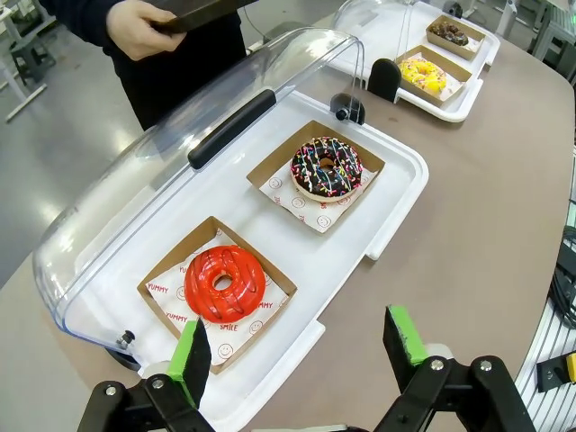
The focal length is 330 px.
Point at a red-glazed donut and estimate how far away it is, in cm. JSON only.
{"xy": [232, 303], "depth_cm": 33.8}
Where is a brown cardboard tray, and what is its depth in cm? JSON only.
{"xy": [204, 231], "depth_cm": 39.6}
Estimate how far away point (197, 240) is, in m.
0.394
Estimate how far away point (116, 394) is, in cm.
8.1
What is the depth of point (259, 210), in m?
0.431
